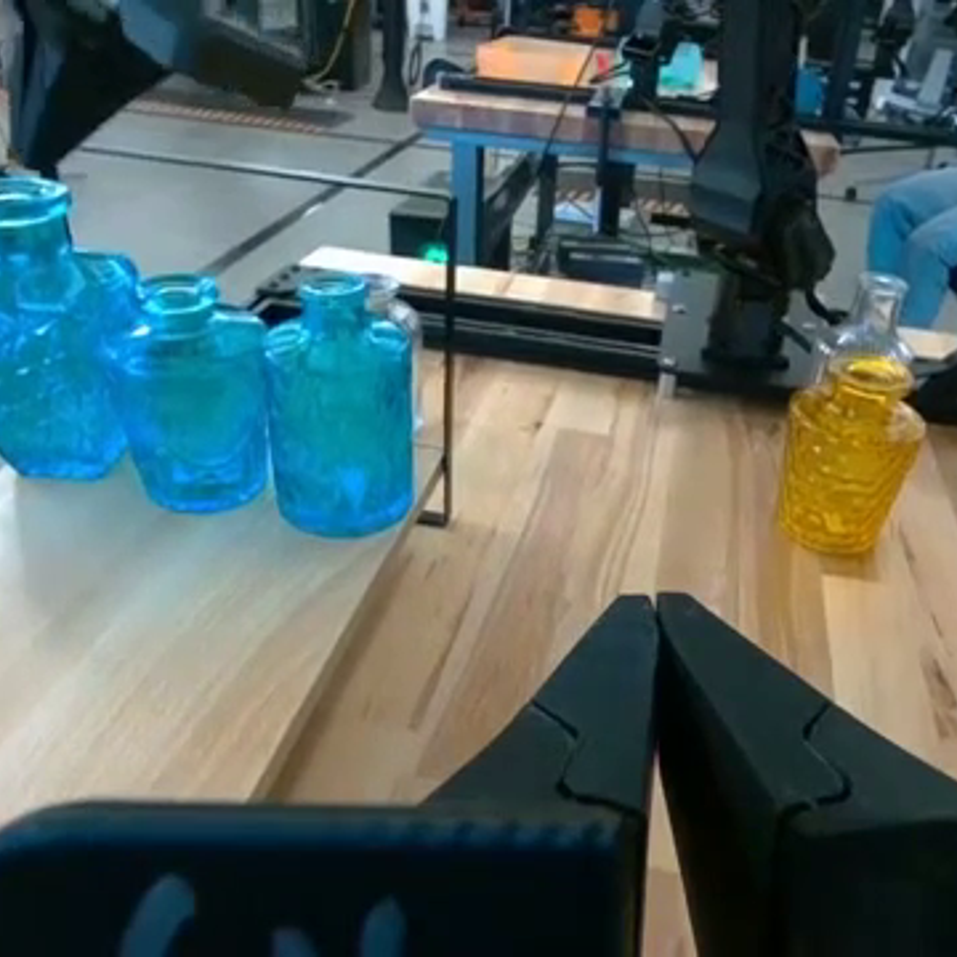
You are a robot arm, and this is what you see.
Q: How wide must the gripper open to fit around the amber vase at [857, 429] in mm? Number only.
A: 72
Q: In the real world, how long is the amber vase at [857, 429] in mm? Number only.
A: 167
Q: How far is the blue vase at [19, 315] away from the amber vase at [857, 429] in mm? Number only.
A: 393
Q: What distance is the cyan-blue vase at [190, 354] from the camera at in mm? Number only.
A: 364
